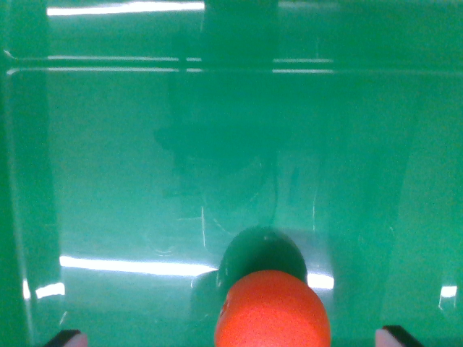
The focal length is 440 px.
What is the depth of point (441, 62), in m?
0.279
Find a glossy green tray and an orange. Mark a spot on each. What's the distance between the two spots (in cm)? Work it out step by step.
Glossy green tray: at (171, 126), depth ≈ 28.6 cm
Orange: at (270, 310), depth ≈ 25.8 cm
Offset in the image plane ≈ 12.7 cm
Depth offset = 28.6 − 25.8 = 2.8 cm
Total distance = √(offset in the image plane² + depth offset²) = √(12.7² + 2.8²) = 13.0 cm
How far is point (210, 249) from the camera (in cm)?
30.8
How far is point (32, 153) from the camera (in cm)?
28.7
